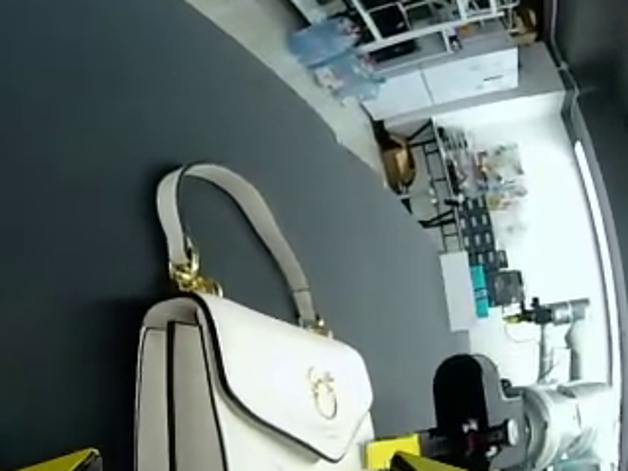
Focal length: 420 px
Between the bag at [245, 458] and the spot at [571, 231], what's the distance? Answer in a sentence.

Between the bag at [245, 458] and the spot at [571, 231], the distance is 6.36 metres.

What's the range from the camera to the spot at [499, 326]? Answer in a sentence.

In camera coordinates, the spot at [499, 326] has a depth of 5.39 metres.

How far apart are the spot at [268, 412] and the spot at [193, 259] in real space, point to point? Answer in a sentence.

A straight line from the spot at [268, 412] to the spot at [193, 259] would be 0.10 metres long.

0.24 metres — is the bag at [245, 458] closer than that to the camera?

yes

